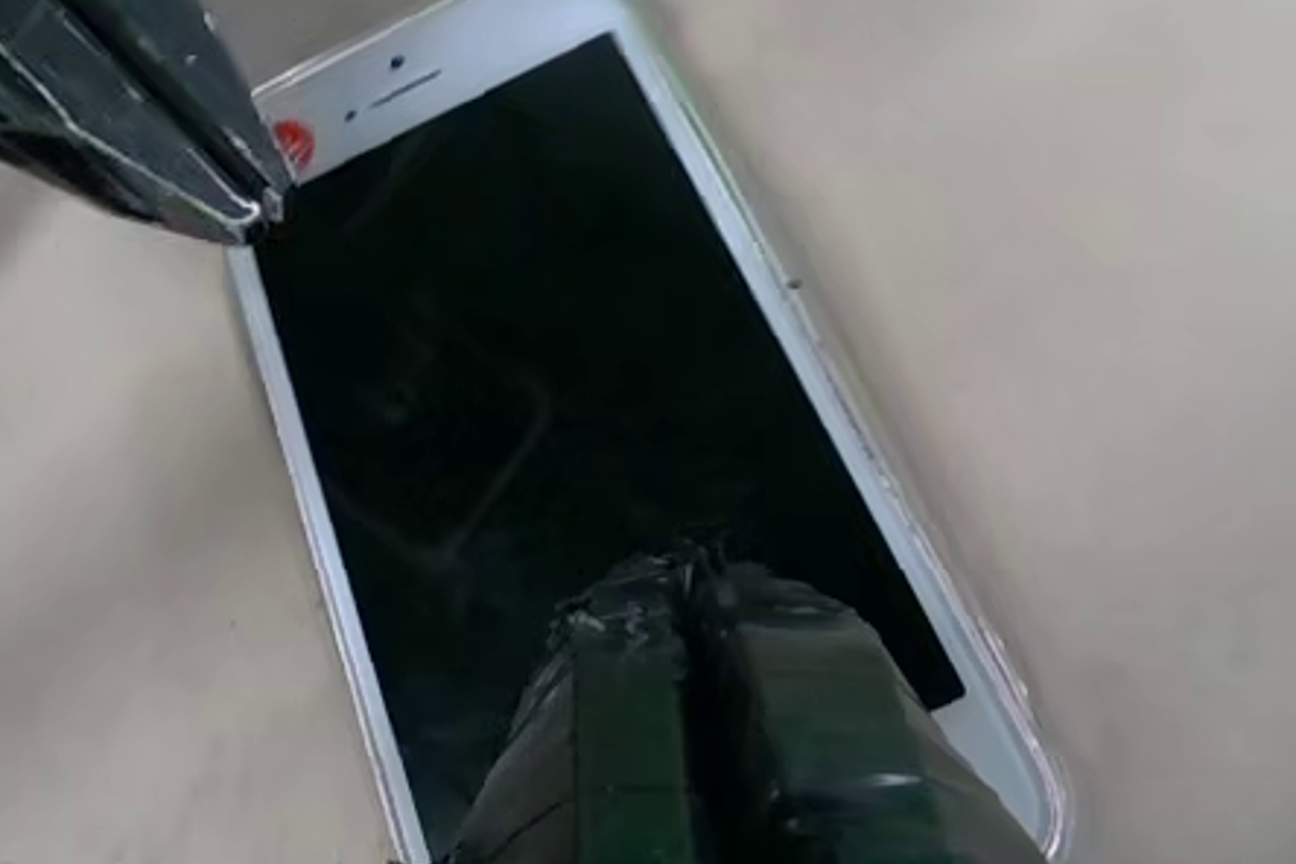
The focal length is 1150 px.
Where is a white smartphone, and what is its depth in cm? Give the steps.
Position in the image: (535, 340)
Opposite edges: (338, 626), (839, 382)
Size in the image = sqrt((839 - 338)^2 + (626 - 382)^2) = 557 px
True size ≈ 6.3 cm
Depth = focal length * true size / size in the image = 1150 * 6.3 / 557 = 13.0 cm
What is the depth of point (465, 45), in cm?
15.3
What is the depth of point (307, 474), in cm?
13.9
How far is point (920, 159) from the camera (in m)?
0.132
